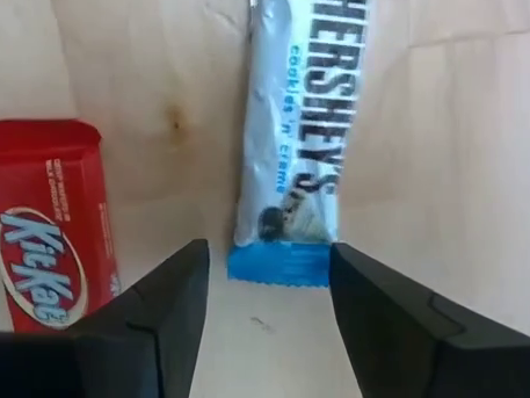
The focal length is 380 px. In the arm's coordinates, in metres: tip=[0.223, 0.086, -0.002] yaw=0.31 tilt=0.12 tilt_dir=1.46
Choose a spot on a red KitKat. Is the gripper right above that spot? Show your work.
Red KitKat: pixel (38, 241)
Going straight down, the gripper lands at: (275, 254)
Error right in the image ~ -0.064 m
Error up in the image ~ 0.008 m
Image right, in the arm's axes = (cos(yaw), sin(yaw)) = (cos(0.31), sin(0.31)) = (0.952, 0.305)
Image up, in the arm's axes = (-sin(yaw), cos(yaw)) = (-0.305, 0.952)
Move = error right * image right + error up * image up = -0.064 * (0.952, 0.305) + 0.008 * (-0.305, 0.952) = (-0.063, -0.012) m
Target = tip + move = (0.223, 0.086) + (-0.063, -0.012) = (0.160, 0.074) m
Distance to move = sqrt((-0.063)**2 + (-0.012)**2) = 0.064 m
Lined up (within 0.02 m)? 0.064 >= 0.02, so no
